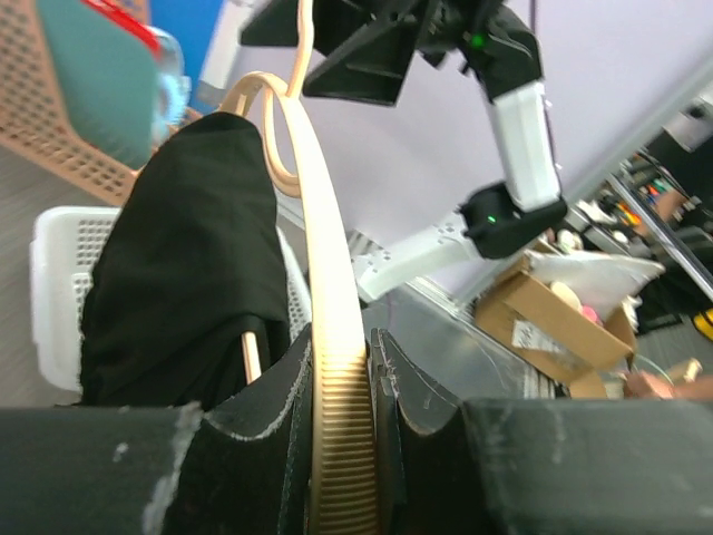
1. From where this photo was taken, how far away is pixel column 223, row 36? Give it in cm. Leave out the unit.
83.3
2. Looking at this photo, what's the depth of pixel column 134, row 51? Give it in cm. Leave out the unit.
56.4
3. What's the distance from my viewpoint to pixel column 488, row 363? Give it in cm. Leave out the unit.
97.6
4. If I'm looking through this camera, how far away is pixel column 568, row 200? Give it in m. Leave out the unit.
0.831
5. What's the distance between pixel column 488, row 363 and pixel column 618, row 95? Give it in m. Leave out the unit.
0.580
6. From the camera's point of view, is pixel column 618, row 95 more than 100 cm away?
no
